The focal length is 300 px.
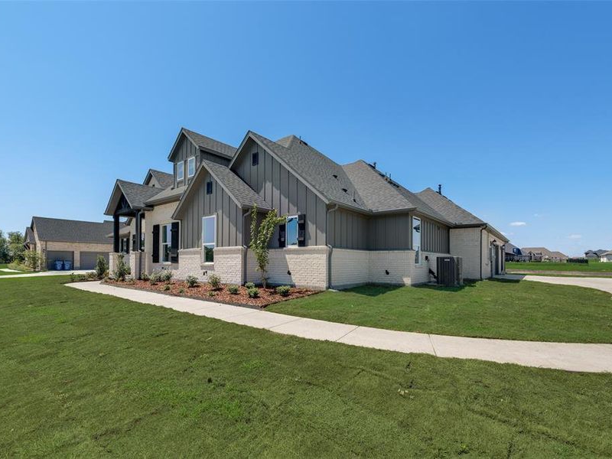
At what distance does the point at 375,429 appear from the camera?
10.5ft

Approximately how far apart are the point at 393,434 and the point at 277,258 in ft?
36.6

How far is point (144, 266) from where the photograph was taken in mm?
18598

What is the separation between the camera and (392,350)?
554 cm

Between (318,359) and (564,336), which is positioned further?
(564,336)

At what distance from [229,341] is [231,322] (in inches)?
61.6

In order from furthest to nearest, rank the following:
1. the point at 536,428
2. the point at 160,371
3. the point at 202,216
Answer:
the point at 202,216, the point at 160,371, the point at 536,428

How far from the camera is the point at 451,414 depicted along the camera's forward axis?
136 inches

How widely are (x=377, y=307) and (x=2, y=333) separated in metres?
9.66

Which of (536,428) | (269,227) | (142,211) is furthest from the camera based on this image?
(142,211)

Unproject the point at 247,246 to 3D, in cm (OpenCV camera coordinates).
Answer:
(-270, 79, 1380)

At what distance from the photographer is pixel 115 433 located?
317 cm

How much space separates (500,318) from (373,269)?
763 cm

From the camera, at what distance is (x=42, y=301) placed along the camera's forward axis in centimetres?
1078

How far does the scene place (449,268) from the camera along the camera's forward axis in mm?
15964

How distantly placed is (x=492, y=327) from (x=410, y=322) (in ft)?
6.05

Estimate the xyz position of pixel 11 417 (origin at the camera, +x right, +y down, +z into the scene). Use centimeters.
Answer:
(-346, 220, 348)

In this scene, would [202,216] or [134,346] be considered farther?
[202,216]

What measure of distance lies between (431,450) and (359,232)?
1256cm

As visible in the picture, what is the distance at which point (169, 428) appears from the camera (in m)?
3.24

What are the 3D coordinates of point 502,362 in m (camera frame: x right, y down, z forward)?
(3.23, 2.19, 5.01)

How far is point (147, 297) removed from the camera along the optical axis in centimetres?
1172

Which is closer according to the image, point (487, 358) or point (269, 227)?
point (487, 358)
